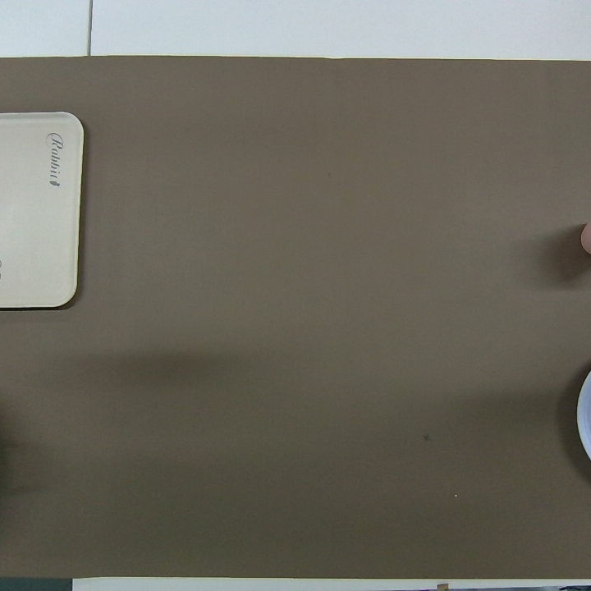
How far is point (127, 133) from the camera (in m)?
0.887
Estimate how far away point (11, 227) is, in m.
0.868
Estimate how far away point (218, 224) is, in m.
0.874
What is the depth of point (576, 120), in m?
0.889
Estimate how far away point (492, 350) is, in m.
0.848
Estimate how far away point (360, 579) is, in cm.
81.1
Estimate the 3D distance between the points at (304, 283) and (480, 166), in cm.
33.2
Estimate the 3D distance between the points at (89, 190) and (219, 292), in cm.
26.3
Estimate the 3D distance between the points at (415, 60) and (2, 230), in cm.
70.1
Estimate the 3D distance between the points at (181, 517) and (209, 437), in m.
0.119
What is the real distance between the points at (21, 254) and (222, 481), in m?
0.460
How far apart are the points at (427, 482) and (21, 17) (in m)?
0.977
